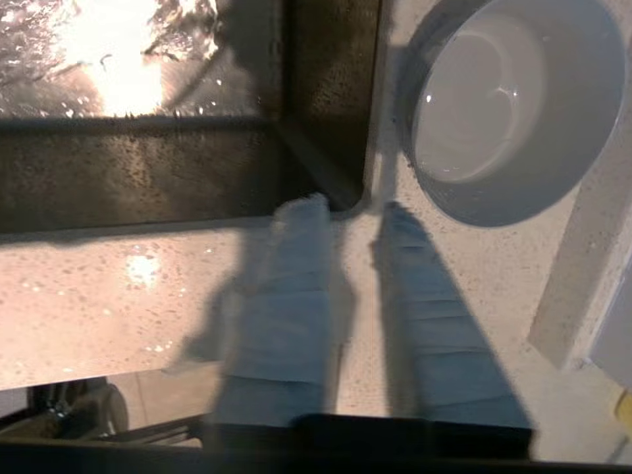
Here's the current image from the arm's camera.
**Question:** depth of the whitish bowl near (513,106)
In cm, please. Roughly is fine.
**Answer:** 27

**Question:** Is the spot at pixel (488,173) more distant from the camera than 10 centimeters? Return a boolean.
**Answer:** true

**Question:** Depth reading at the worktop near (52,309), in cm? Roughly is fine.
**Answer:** 25

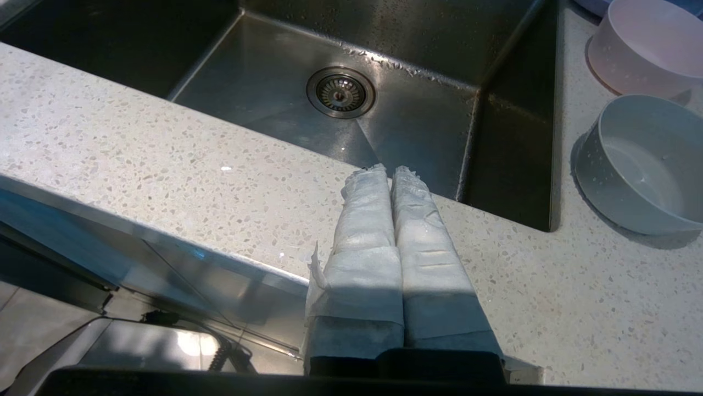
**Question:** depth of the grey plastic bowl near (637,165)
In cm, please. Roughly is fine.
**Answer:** 31

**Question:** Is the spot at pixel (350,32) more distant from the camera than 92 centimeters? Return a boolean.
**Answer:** false

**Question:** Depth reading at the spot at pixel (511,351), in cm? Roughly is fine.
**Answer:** 22

